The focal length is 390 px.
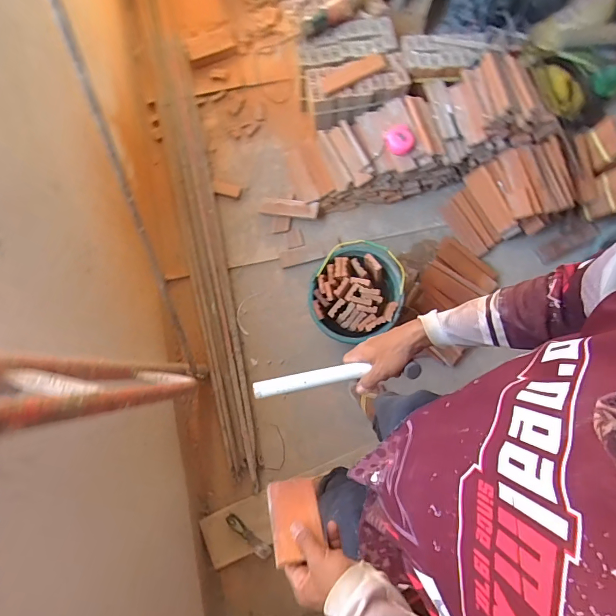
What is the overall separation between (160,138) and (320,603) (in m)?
1.59

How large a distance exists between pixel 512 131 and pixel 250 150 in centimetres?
94.7

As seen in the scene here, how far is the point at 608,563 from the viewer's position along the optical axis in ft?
0.61

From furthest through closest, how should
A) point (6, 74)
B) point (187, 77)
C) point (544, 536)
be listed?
point (187, 77) → point (6, 74) → point (544, 536)

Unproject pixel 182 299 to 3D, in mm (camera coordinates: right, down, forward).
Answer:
(-446, -29, 1391)

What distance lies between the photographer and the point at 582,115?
1.47 m

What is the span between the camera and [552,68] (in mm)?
1362

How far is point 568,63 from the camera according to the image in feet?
4.66

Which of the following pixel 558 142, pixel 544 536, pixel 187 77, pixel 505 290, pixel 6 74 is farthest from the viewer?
pixel 187 77

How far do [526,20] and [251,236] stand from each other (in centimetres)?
131.4

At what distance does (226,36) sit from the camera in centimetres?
162.4

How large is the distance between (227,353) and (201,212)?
54.4 cm

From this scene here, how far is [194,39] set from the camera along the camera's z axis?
162.7cm

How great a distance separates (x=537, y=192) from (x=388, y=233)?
1.658 ft

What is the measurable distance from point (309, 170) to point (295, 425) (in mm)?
887

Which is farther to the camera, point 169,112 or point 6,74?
point 169,112

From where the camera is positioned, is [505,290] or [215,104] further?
[215,104]

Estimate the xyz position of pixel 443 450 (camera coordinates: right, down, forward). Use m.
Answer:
(0.117, 0.123, 0.339)

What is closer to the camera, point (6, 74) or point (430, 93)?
point (6, 74)

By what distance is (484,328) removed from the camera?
1.696 feet

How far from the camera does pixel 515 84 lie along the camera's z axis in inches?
48.05

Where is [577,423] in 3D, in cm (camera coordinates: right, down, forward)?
(16.0, 6.9, 23.3)

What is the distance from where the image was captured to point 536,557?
8.77 inches
